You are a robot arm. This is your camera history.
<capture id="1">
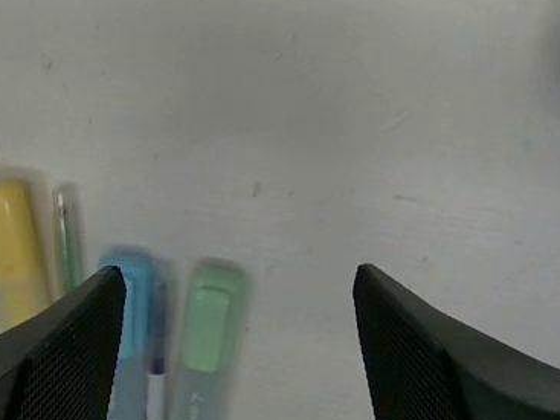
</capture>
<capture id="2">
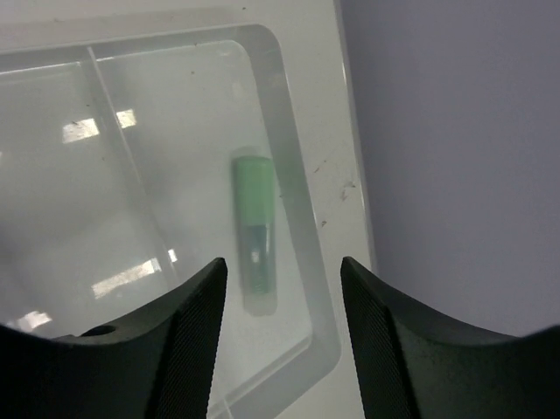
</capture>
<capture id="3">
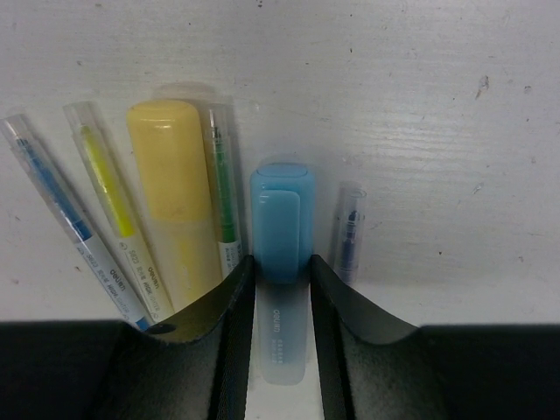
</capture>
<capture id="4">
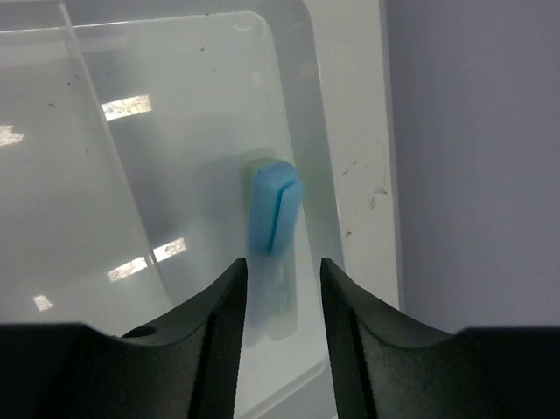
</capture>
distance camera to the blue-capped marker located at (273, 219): 0.186 meters
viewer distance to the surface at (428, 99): 0.261 meters
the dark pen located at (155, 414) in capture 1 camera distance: 0.294 meters
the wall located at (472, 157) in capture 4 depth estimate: 0.251 meters
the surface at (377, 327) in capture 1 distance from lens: 0.132 meters
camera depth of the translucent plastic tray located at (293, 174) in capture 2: 0.242 meters
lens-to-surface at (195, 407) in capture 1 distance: 0.294 meters
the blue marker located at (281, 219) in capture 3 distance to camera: 0.125 meters
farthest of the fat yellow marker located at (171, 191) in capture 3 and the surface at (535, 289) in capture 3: The surface at (535, 289) in capture 3
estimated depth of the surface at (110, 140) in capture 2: 0.188 meters
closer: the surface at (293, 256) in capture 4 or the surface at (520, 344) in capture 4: The surface at (520, 344) in capture 4
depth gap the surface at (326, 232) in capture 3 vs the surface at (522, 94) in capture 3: 0.031 meters
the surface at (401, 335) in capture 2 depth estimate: 0.074 meters
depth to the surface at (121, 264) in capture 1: 0.262 meters
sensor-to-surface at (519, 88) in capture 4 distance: 0.211 meters
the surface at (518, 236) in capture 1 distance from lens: 0.259 meters
